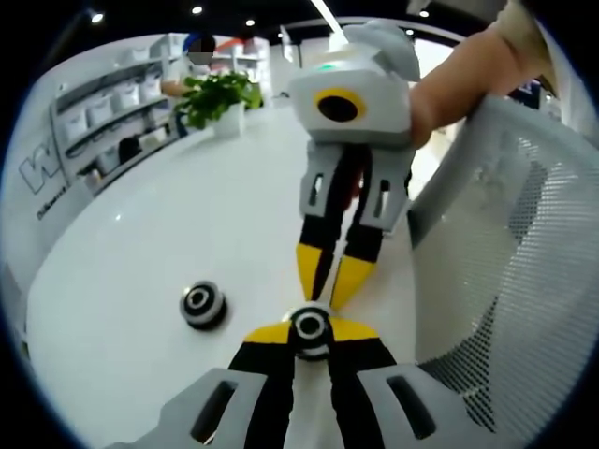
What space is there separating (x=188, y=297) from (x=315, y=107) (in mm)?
170

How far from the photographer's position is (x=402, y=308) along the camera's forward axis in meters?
0.14

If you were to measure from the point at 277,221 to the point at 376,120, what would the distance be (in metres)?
0.17

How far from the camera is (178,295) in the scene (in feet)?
0.55

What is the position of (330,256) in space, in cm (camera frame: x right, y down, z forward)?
(1.8, 2.0, 15.0)

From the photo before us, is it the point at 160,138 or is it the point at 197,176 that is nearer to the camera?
the point at 197,176

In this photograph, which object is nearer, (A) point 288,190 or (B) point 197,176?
(A) point 288,190

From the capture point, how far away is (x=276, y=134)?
605 mm

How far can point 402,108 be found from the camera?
0.280 ft

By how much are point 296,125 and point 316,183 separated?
0.64 m

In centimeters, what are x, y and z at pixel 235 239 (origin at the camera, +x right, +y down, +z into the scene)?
(-8.3, 1.1, 22.2)

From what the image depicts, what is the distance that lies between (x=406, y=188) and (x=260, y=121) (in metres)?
0.98

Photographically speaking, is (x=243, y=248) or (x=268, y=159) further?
(x=268, y=159)

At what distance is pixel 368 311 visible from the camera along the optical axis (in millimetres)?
144

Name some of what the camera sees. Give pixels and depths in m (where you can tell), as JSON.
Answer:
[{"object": "mesh chair", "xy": [505, 243]}, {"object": "wheel", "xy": [309, 325], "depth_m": 0.123}]

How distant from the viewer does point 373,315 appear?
141 millimetres

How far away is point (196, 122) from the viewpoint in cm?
59.7

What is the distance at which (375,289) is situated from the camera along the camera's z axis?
0.16m
